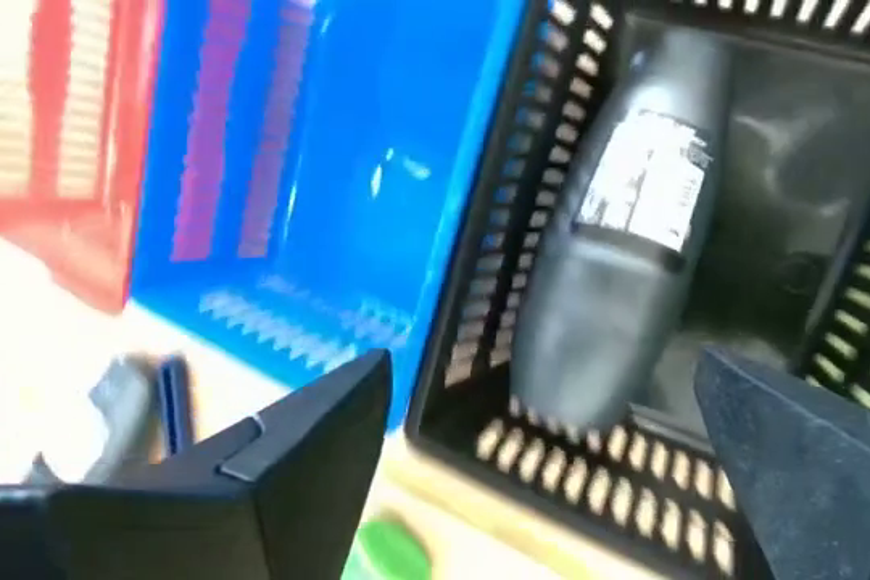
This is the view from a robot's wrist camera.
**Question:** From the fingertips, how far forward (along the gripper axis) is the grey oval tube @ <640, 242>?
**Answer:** 0.036 metres in the pointing direction.

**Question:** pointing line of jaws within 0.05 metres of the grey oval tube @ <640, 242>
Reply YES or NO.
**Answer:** YES

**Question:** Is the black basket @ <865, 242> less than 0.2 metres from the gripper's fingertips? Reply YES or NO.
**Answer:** YES

